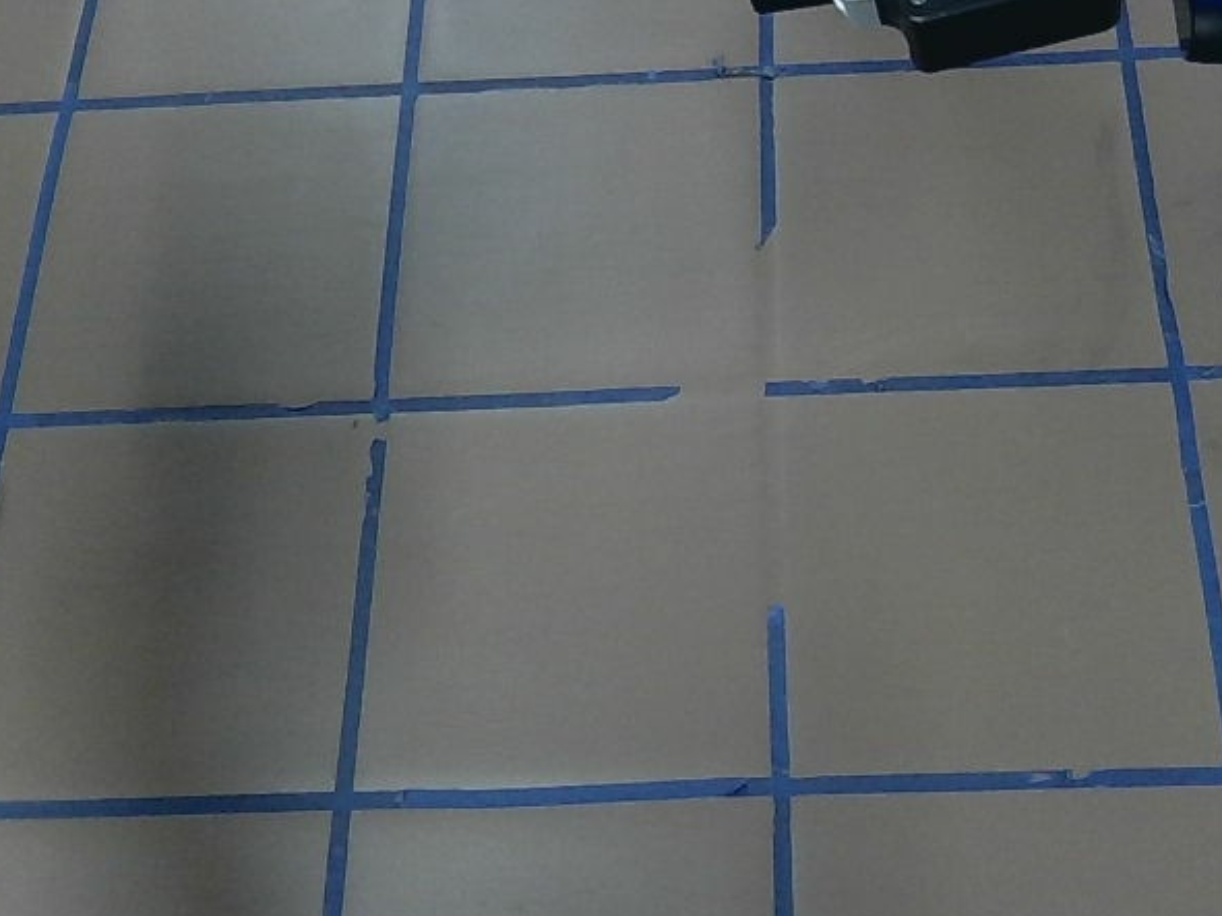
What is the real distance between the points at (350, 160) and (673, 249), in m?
0.233
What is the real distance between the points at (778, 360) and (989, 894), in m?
0.333
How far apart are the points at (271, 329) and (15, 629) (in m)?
0.232
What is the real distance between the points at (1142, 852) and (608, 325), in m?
0.436
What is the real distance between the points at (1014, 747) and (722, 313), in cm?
31.6
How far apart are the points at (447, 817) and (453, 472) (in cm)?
20.4
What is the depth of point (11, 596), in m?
0.858
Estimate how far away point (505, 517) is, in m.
0.861
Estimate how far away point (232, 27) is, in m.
1.029
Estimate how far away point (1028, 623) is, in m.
0.814
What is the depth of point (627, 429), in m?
0.879
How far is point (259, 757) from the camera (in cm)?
80.5
